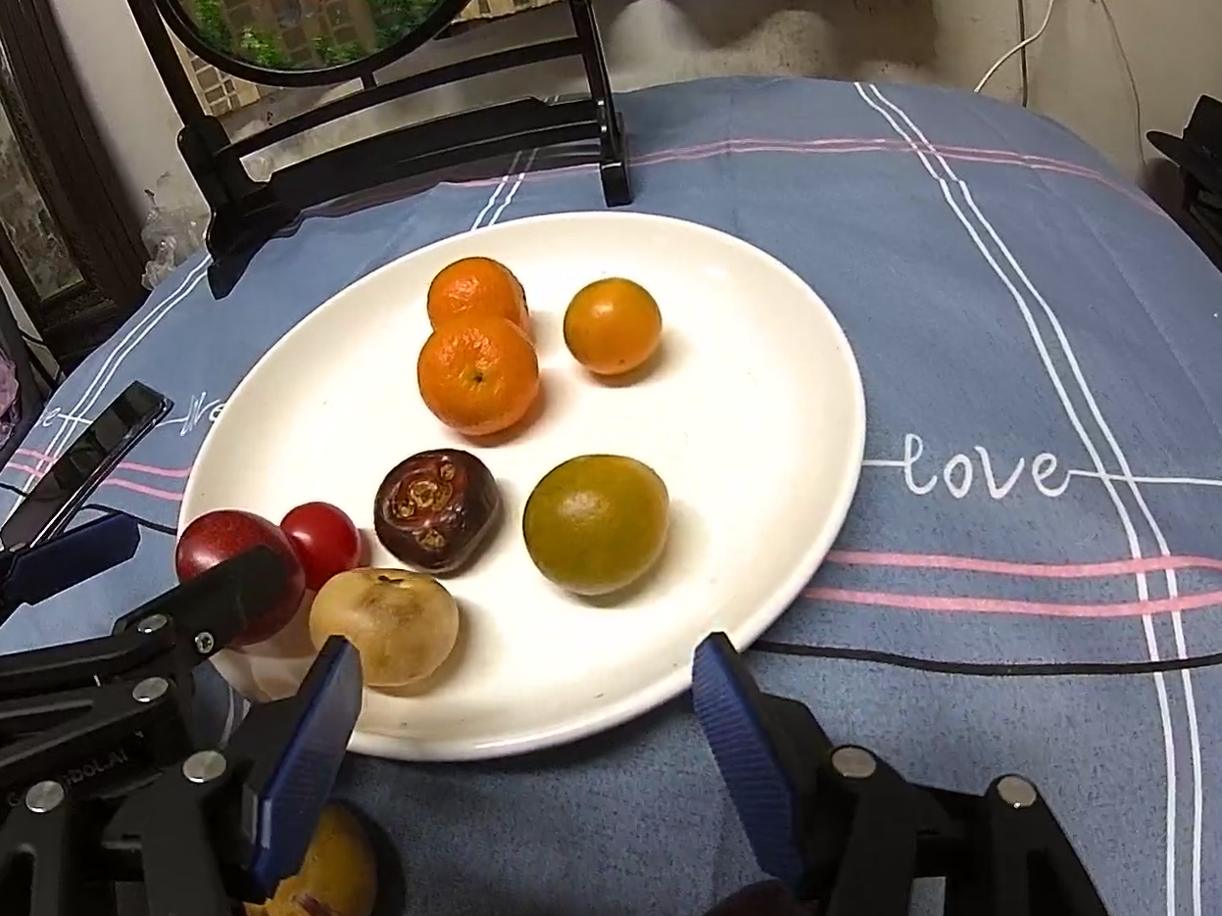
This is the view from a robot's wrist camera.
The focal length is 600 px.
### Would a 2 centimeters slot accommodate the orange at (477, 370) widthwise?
no

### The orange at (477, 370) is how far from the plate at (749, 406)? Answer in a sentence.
The real-world distance between the plate at (749, 406) and the orange at (477, 370) is approximately 9.6 centimeters.

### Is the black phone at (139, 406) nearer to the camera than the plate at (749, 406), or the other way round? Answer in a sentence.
Of the plate at (749, 406) and the black phone at (139, 406), the one in front from the camera's view is the plate.

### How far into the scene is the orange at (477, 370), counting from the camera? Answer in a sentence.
Relative to the camera, the orange at (477, 370) sits at a depth of 20.5 centimeters.

